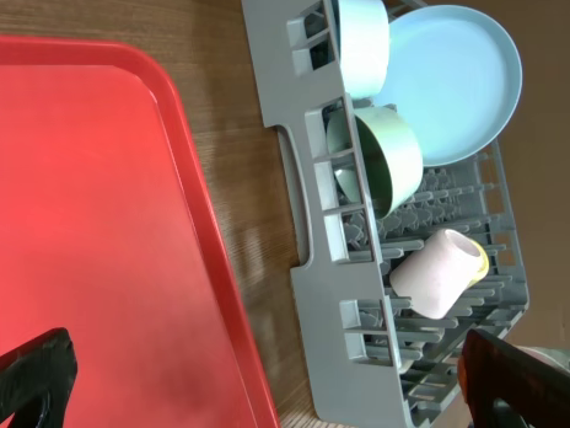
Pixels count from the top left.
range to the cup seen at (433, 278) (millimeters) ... 429
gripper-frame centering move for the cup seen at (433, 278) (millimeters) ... right by 175, then down by 186
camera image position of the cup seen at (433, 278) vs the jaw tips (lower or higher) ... higher
